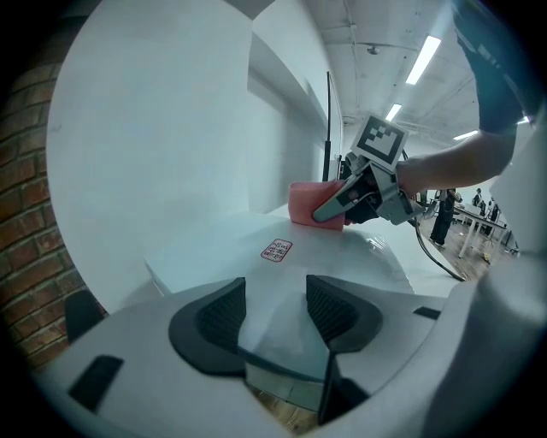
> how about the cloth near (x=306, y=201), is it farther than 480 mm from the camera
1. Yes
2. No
2
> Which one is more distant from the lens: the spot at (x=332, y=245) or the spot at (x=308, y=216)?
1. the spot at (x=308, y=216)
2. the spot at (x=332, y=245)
1
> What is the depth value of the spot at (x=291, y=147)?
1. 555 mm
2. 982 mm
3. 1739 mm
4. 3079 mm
2
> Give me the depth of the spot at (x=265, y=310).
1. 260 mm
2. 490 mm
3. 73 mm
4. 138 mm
3
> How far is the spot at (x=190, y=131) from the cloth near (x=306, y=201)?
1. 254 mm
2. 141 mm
1
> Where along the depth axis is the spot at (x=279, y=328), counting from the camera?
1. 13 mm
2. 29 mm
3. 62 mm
3
